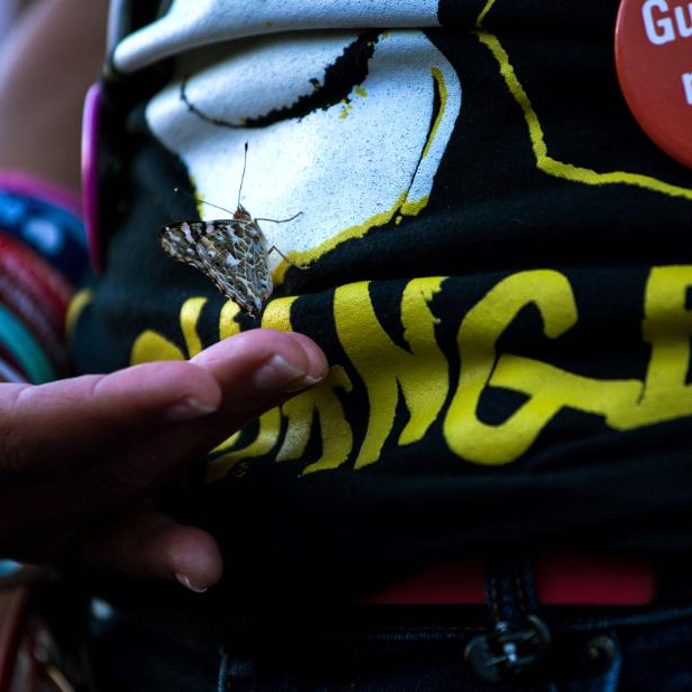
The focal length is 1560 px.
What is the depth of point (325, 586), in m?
0.362
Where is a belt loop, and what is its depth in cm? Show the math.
Position in the image: (510, 623)
Edge pixels: (502, 679), (517, 558)
Size in pixels = √((517 - 502)² + (679 - 558)²) = 122 px
Real size ≈ 2.7 cm
Distance from the camera = focal length × real size / size in pixels = 1560 × 2.7 / 122 = 34.5 cm
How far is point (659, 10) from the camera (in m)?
0.343
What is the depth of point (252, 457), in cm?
37.6
